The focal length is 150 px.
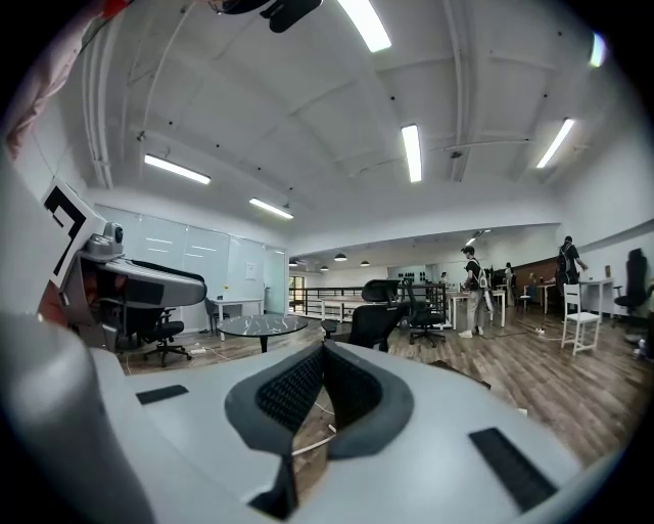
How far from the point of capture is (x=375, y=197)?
383.7 centimetres

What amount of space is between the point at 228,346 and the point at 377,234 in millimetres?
3944

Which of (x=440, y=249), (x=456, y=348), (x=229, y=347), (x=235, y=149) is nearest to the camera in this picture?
(x=456, y=348)

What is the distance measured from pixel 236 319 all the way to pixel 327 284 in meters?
4.498

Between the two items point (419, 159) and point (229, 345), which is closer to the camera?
point (419, 159)

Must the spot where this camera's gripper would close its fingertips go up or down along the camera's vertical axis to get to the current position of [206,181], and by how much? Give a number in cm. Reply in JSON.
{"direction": "up", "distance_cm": 151.8}

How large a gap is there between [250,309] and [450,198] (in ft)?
18.688

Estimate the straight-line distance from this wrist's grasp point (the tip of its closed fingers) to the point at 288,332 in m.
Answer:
1.017

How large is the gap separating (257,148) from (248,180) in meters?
0.821

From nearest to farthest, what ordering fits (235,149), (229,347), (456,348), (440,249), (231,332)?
(231,332) → (456,348) → (229,347) → (235,149) → (440,249)

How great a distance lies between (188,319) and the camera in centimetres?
250.4

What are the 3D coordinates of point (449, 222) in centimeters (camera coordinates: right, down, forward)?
(276.0, -96.7, 285.7)

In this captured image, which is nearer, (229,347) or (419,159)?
(419,159)

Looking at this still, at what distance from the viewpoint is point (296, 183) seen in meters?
3.670

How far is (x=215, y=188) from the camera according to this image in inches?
125.03

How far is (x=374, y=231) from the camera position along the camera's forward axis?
3775 mm

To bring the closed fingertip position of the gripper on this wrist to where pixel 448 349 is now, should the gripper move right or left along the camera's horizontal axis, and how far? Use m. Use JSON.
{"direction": "right", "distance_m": 1.824}

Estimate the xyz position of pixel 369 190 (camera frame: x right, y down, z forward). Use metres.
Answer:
(1.196, -2.072, 3.938)

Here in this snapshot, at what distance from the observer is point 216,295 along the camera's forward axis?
311.9 cm

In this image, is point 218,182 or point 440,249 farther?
point 440,249

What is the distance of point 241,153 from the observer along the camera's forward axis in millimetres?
2503

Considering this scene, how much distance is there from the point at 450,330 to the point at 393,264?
9.204ft

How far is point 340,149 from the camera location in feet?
8.691

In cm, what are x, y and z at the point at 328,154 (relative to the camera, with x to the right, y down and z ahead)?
(4.7, -229.5, 276.2)

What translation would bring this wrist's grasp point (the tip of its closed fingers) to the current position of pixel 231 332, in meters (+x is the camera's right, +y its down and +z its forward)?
(-0.628, 0.392, 0.784)

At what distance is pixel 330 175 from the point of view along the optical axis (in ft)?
11.144

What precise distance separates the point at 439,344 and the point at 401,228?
2590 mm
